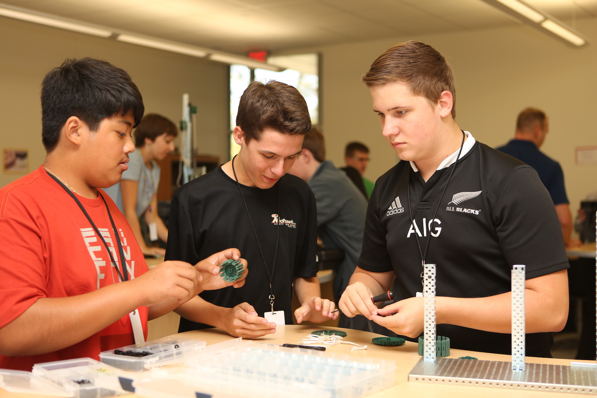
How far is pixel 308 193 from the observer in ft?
6.84

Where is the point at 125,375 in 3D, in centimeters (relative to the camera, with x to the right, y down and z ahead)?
(-36, 37, 111)

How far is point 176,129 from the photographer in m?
4.57

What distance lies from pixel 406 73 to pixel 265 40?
6673 millimetres

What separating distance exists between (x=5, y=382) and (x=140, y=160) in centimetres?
307

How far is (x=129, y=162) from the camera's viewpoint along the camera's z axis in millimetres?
3887

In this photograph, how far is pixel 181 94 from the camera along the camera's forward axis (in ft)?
28.5

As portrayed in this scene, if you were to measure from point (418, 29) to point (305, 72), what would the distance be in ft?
6.59

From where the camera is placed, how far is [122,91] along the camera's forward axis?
56.6 inches

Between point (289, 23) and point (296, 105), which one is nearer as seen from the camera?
point (296, 105)

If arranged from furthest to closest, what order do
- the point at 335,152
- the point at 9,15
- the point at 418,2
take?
the point at 335,152 > the point at 418,2 > the point at 9,15

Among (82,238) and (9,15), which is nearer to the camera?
(82,238)

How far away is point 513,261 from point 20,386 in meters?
1.20

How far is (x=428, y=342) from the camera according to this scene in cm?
131

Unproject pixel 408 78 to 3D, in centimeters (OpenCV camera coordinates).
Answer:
(31, -34, 153)

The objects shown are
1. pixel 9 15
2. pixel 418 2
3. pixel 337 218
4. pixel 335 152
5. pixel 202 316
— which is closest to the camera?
pixel 202 316

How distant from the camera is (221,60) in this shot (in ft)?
22.1

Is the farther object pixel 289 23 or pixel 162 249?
pixel 289 23

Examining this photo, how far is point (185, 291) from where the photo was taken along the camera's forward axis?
49.4 inches

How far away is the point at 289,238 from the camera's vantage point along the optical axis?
196 cm

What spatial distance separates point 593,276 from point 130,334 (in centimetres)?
441

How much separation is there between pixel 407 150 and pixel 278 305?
74cm

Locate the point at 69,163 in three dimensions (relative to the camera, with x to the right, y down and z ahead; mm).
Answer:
(-595, -93, 1399)
